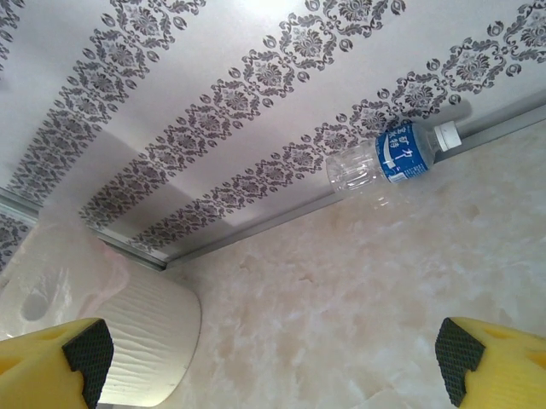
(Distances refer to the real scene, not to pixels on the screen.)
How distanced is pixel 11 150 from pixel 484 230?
72.8cm

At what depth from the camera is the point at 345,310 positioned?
0.403 m

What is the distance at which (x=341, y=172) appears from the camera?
443 mm

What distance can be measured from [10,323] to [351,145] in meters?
0.489

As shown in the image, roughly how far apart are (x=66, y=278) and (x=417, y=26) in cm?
51.3

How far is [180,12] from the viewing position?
349 millimetres

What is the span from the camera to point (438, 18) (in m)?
0.319

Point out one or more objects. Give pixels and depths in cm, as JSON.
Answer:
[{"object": "bin", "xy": [128, 341], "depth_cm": 50.4}]

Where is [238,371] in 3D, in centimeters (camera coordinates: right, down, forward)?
(-5.0, 23.6, 48.1)

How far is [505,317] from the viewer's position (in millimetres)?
284

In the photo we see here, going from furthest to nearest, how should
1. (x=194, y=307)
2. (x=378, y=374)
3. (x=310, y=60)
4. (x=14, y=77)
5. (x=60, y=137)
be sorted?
1. (x=194, y=307)
2. (x=60, y=137)
3. (x=14, y=77)
4. (x=310, y=60)
5. (x=378, y=374)

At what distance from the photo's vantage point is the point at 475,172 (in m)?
0.369

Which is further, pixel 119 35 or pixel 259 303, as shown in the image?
pixel 259 303

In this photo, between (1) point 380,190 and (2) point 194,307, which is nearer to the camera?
(1) point 380,190

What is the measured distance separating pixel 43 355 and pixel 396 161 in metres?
0.391

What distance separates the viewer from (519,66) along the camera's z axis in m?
0.344

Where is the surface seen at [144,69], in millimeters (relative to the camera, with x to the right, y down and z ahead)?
(-159, -172, 413)

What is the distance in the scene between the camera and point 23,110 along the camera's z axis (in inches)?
19.67
